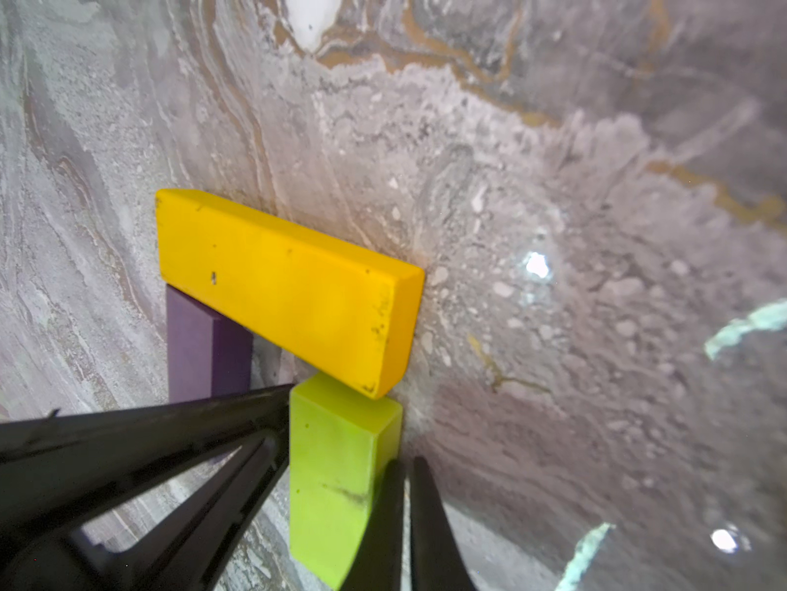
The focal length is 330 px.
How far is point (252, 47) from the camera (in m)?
0.094
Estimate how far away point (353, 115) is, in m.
0.083
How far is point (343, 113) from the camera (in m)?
0.084
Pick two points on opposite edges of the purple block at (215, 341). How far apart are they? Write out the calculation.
Real span ~ 3.2 cm
Edge pixels: (167, 343), (251, 341)
Span in pixels = sqrt((251 - 167)**2 + (343 - 341)**2) = 84 px
